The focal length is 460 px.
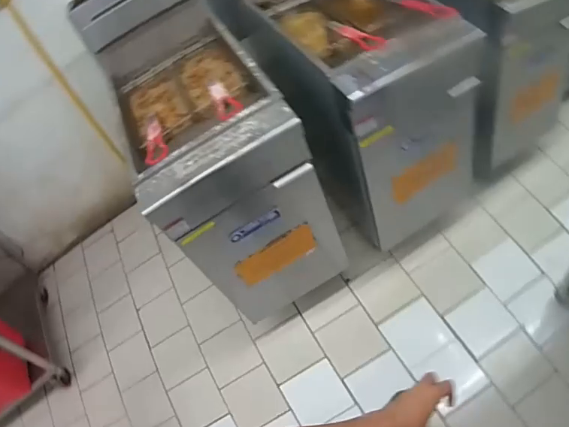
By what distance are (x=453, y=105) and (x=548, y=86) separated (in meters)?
0.47

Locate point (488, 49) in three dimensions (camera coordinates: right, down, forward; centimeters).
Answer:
(50.5, -42.9, 105.1)

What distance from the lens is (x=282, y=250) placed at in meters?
1.23

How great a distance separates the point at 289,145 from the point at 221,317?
0.86m

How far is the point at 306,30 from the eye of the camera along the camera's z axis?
1.23m

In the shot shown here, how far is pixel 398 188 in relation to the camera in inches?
50.18

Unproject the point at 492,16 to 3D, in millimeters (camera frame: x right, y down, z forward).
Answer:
(506, -511, 1012)

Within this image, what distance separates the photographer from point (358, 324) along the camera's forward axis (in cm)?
148.0

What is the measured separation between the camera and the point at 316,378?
4.655ft

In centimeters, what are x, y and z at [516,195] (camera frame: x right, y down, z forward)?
(83.0, -7.1, 152.2)

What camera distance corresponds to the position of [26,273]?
171.4 cm

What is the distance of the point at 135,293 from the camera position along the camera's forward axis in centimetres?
178.9

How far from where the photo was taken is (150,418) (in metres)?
1.48

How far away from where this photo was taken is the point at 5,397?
1420 mm
